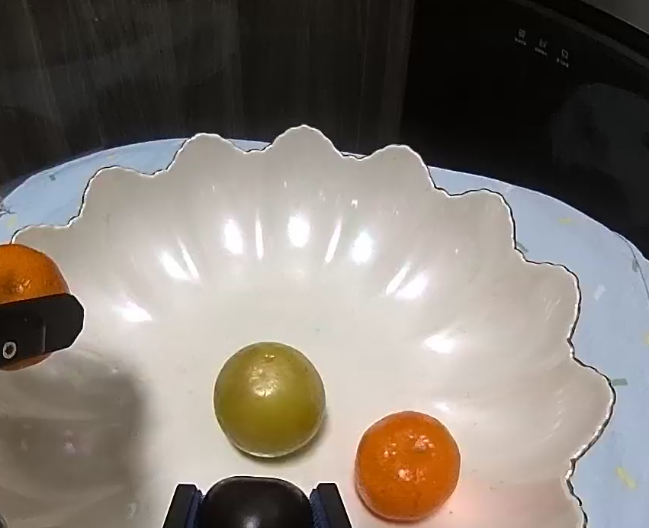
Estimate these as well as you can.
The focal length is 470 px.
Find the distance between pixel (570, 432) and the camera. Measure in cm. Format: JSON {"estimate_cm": 16.2}
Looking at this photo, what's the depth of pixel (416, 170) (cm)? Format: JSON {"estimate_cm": 27.1}
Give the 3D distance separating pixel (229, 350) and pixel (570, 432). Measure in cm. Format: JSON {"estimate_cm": 16.9}
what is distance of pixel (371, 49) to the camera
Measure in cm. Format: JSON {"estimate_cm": 60.3}
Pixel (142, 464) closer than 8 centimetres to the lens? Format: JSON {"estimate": false}
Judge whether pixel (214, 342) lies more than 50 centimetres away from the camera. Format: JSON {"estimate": false}
